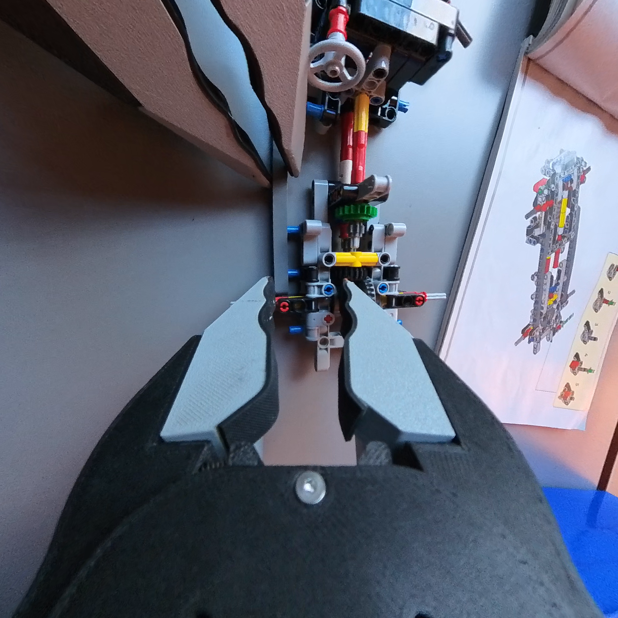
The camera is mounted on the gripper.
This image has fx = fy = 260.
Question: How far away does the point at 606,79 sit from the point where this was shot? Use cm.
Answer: Around 17.4 centimetres.

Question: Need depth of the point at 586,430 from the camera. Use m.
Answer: Around 0.271 metres.

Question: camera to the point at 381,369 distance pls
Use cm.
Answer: Around 8.1 centimetres.

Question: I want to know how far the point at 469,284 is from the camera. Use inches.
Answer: Around 7.5 inches.

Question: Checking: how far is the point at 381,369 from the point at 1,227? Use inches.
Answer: Around 6.8 inches.

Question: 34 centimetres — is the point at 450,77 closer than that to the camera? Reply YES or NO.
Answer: YES.

